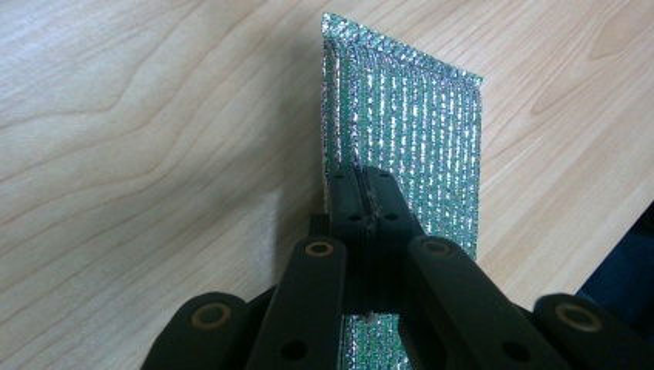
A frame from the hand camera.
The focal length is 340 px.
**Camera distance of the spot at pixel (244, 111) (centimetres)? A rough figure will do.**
13 cm.

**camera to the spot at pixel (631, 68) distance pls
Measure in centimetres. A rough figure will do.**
22 cm.

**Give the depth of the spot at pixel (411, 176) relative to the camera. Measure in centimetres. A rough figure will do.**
14 cm.

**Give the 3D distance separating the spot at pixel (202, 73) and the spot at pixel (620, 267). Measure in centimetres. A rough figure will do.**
34 cm.

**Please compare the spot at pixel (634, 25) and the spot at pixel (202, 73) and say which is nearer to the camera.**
The spot at pixel (202, 73).

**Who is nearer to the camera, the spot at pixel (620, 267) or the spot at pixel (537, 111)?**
The spot at pixel (537, 111).

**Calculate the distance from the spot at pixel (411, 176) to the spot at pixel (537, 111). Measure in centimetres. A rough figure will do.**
10 cm.

